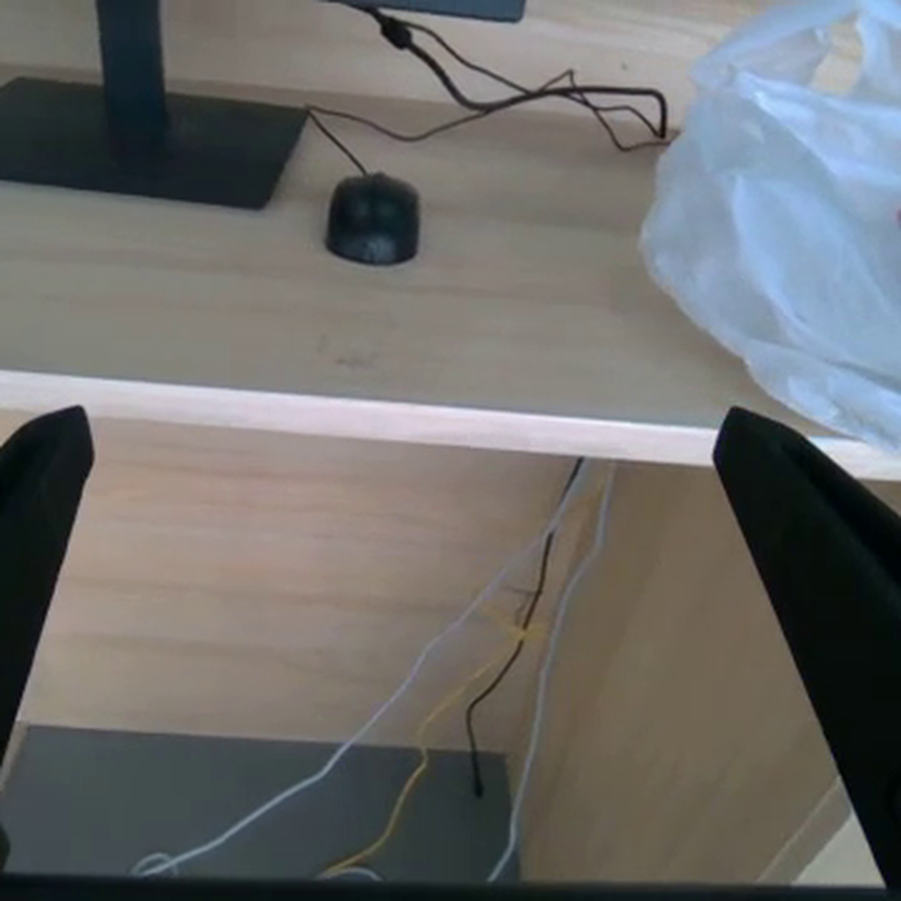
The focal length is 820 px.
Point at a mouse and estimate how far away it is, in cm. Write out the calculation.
Position in the image: (376, 216)
Edge pixels: (329, 218), (419, 218)
Apparent size = 419 - 329 = 90 px
Physical size ≈ 5.1 cm
Distance from the camera = focal length * physical size / apparent size = 820 * 5.1 / 90 = 46.5 cm
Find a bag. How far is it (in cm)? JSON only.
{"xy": [897, 241], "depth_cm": 31.5}
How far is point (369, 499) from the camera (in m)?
0.994
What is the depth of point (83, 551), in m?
1.053
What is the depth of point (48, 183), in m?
0.498
